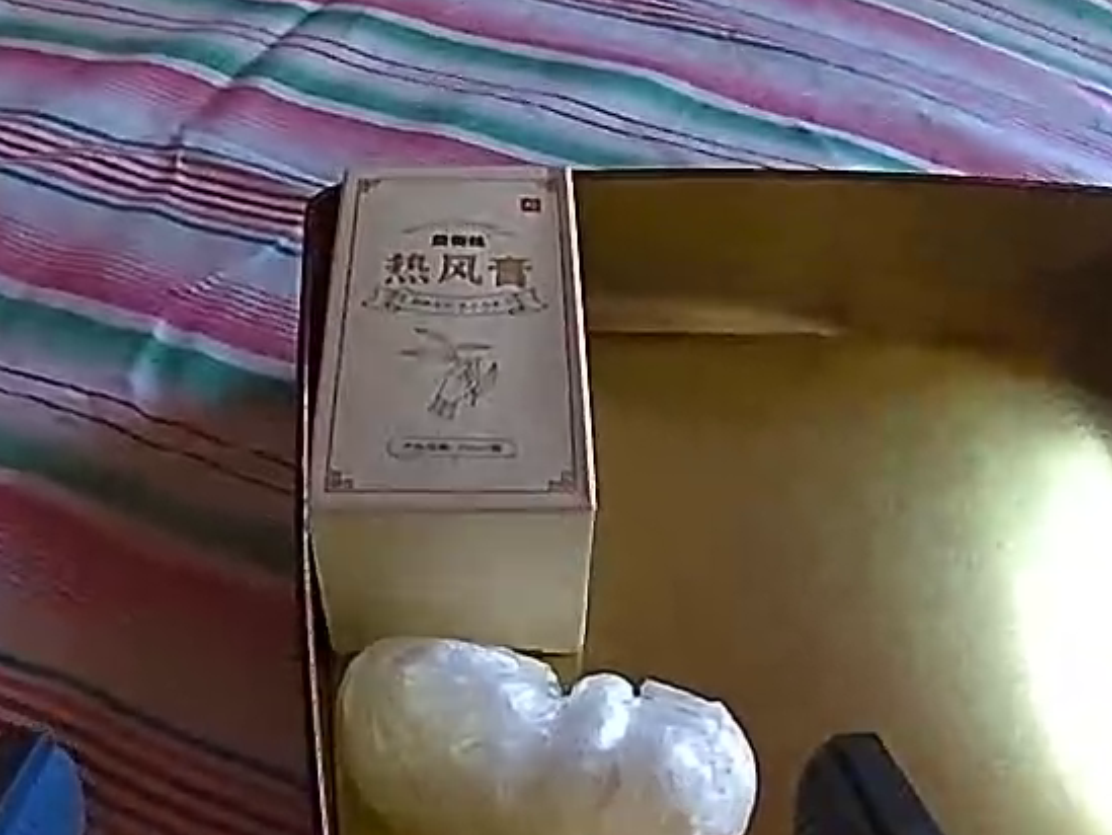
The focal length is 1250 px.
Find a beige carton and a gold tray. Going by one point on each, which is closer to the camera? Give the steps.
Beige carton: at (444, 454), depth ≈ 22.3 cm
Gold tray: at (1029, 483), depth ≈ 29.9 cm
Comparison: 22.3 < 29.9
Closer to the camera: beige carton
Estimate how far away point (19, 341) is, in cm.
31.6
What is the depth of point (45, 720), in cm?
23.7
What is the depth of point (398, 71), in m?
0.42
